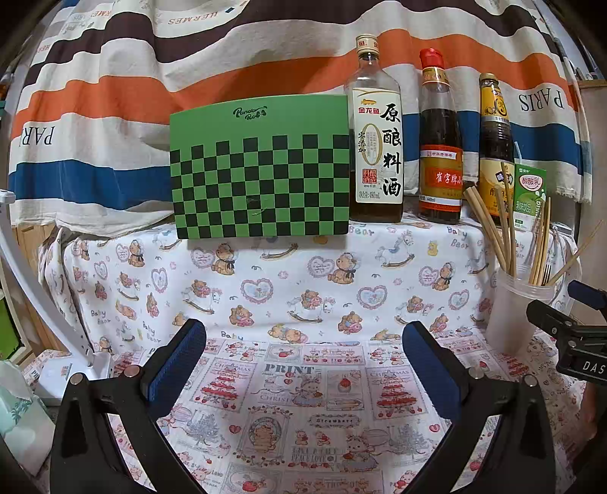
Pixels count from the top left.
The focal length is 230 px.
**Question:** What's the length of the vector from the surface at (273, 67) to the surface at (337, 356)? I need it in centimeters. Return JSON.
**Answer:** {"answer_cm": 38.2}

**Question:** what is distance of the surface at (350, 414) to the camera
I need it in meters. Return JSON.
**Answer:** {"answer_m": 0.171}

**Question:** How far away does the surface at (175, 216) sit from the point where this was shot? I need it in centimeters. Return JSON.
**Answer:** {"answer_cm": 21.1}

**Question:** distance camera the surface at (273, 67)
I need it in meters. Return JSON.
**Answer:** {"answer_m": 0.242}

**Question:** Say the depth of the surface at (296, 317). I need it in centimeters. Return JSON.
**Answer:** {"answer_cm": 26.9}

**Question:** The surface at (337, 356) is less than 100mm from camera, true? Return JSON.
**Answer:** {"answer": false}

